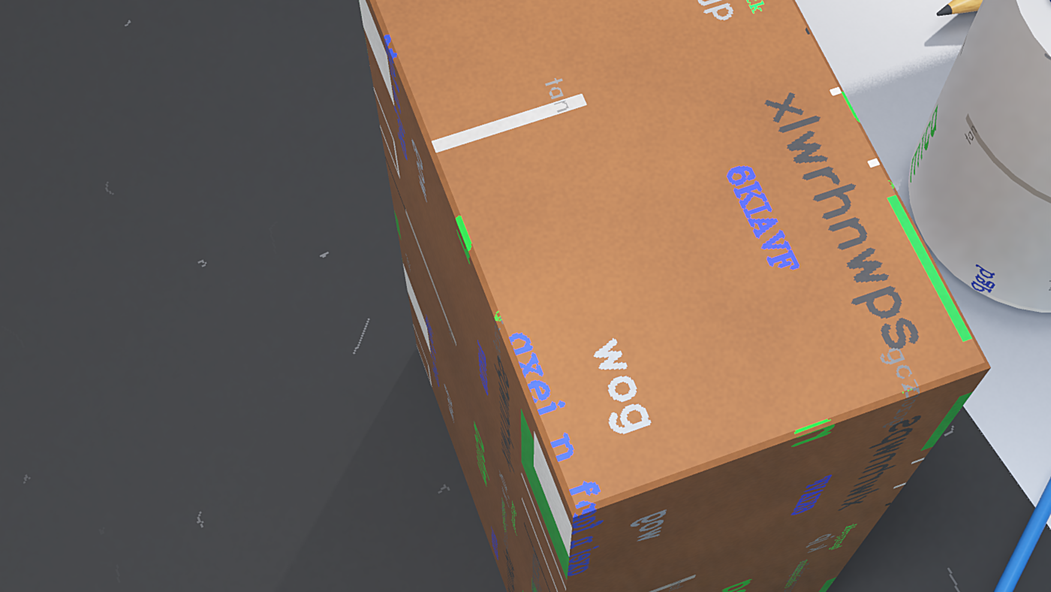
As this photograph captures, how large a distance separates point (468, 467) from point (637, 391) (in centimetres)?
15.0

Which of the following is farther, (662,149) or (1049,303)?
(1049,303)

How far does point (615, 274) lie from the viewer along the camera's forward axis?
0.220 meters

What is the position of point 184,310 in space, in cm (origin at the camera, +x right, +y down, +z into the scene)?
(-8.9, 0.4, 39.7)

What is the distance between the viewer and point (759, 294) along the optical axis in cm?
21.9

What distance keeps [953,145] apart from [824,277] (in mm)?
160

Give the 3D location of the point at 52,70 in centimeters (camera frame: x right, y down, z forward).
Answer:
(-13.3, -6.3, 42.8)

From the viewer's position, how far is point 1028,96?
32.5 cm

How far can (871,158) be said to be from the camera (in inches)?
8.99

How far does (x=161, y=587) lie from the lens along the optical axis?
0.367 metres

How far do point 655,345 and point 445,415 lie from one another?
16.3cm

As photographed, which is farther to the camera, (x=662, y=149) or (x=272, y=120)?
(x=272, y=120)

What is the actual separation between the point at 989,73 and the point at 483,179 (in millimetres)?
157

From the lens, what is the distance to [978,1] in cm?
42.8

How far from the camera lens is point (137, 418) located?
385 mm

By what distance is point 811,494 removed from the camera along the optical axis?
0.804 ft

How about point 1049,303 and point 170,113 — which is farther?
point 170,113

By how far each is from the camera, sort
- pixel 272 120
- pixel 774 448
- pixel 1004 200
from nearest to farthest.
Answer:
pixel 774 448 → pixel 1004 200 → pixel 272 120

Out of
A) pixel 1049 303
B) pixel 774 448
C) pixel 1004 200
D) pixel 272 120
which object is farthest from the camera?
pixel 272 120

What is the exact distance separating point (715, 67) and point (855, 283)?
41mm

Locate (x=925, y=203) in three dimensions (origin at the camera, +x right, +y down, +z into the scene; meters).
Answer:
(0.102, -0.024, 0.391)

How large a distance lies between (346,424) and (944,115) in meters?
0.166

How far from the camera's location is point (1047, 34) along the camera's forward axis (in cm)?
31.1
